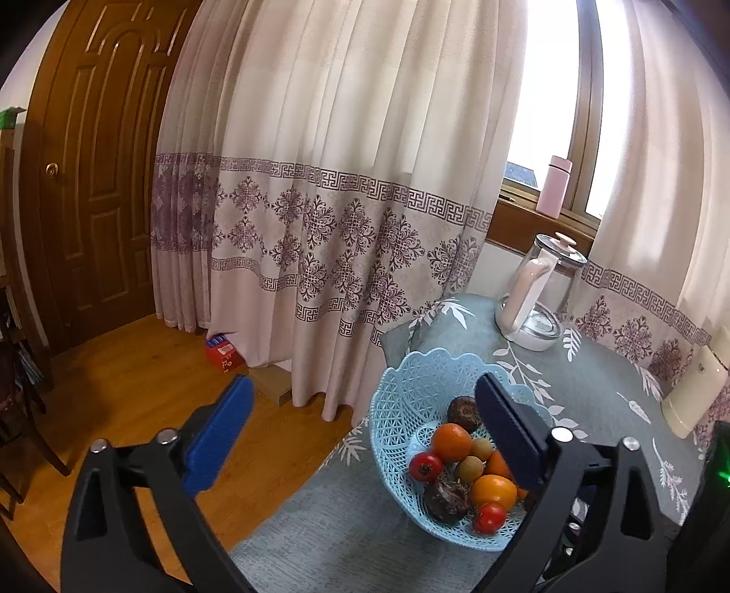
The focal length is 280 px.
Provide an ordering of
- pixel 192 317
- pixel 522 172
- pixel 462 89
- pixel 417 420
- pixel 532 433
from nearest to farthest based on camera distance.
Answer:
pixel 532 433 → pixel 417 420 → pixel 462 89 → pixel 522 172 → pixel 192 317

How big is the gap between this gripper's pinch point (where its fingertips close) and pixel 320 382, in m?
0.971

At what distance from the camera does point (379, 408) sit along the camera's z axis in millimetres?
225

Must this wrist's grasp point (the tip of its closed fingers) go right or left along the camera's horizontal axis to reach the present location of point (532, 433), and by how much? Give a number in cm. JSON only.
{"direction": "right", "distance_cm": 5.1}

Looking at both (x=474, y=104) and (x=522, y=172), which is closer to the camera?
(x=474, y=104)

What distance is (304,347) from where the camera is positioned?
91.3cm

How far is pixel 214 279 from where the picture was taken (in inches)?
41.15

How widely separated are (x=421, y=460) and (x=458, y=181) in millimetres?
577

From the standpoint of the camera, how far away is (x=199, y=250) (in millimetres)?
1122

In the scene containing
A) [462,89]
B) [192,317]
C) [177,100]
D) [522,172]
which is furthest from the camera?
[192,317]

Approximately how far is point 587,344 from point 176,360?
1572 mm

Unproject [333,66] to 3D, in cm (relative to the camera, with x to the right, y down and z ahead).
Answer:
(-8.1, -66.6, 59.8)

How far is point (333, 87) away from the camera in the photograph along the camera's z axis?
617mm

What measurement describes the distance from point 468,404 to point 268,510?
82.4 centimetres

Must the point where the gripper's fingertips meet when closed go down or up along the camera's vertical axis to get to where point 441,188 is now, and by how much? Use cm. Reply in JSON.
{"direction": "up", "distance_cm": 29.2}

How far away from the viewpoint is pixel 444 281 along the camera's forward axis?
681mm

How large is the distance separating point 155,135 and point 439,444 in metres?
1.653

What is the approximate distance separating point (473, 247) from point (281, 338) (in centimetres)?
79.4

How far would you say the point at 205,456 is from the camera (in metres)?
0.066

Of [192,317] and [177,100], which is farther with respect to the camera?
[192,317]

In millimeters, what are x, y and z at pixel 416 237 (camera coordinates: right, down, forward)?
(133, -150, 670)

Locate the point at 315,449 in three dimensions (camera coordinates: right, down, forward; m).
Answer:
(-0.176, 0.564, 0.935)

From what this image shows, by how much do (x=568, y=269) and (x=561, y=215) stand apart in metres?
0.303

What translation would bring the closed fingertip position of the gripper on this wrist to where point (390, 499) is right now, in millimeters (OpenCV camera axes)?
(24, 135, 62)

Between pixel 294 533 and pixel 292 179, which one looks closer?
pixel 294 533

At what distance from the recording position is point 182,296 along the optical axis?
1.177 m

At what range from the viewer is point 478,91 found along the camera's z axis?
1.553ft
